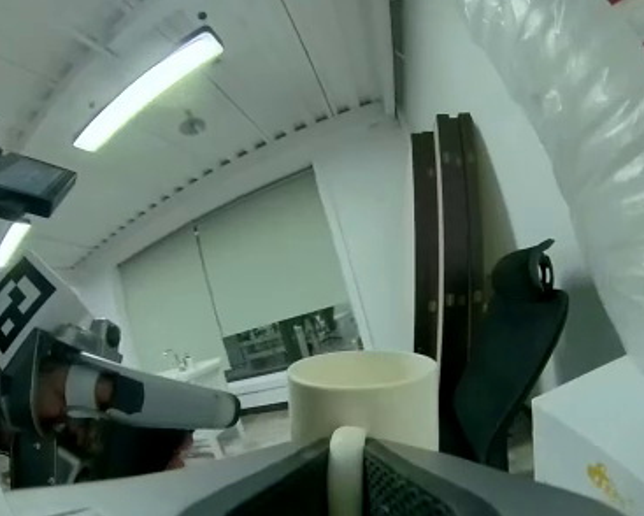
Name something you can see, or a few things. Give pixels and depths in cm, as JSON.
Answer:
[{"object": "handle", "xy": [346, 476], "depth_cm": 8.2}]

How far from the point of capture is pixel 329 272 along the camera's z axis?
103.74 inches

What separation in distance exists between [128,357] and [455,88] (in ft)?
13.876

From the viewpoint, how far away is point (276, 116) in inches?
92.98

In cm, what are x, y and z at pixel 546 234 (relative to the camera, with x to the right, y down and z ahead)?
(77.3, -11.8, 74.9)

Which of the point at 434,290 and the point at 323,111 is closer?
the point at 434,290

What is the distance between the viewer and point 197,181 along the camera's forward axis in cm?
292.9

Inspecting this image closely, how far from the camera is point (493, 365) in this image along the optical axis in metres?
0.635

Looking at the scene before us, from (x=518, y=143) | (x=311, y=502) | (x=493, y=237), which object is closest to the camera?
(x=311, y=502)

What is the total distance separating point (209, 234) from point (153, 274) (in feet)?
3.222

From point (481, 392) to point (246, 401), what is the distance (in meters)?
2.643

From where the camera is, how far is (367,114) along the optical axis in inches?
97.02

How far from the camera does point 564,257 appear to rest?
67.2 centimetres

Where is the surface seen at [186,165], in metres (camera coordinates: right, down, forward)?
(-1.362, -0.958, 2.609)

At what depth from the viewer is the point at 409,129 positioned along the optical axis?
2.227 meters

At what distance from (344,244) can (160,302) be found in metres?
2.431

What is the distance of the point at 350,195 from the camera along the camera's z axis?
2.488 metres

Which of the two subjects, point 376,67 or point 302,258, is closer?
point 376,67
